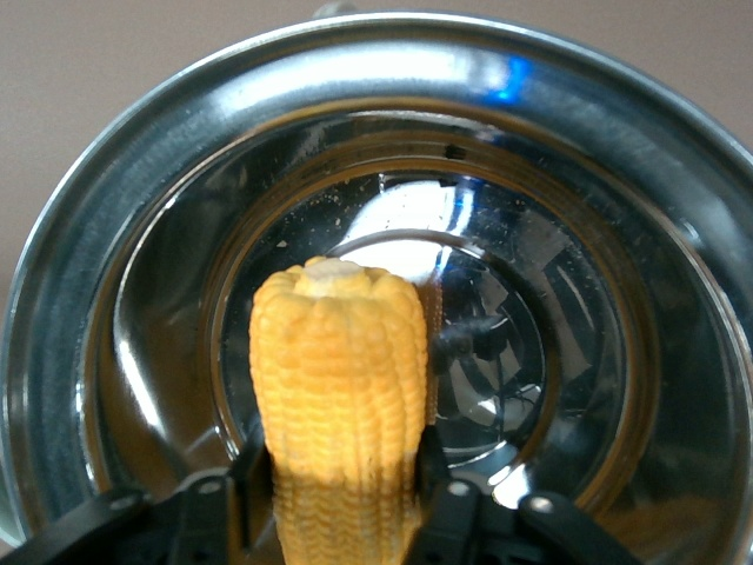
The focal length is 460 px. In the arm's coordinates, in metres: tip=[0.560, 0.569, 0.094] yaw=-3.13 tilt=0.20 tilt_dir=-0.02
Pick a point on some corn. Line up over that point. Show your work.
Corn: pixel (338, 328)
Going straight down, the gripper lands at: (349, 450)
Gap right in the image ≈ 0.010 m, ignoring height (the point only appears left of the landing spot because of the viewpoint)
Gap up in the image ≈ 0.054 m
Image right, in the arm's axes = (cos(yaw), sin(yaw)) = (cos(-3.13), sin(-3.13)) = (-1.000, -0.012)
Image up, in the arm's axes = (-sin(yaw), cos(yaw)) = (0.012, -1.000)
Move = gap right × image right + gap up × image up = 0.010 × (-1.000, -0.012) + 0.054 × (0.012, -1.000) = (-0.009, -0.054) m
Goal = tip + move = (0.560, 0.569) + (-0.009, -0.054) = (0.551, 0.515) m
Distance to move = √((-0.009)² + (-0.054)²) = 0.055 m
Lined up before the move (within 0.02 m)? 0.055 ≥ 0.02, so no
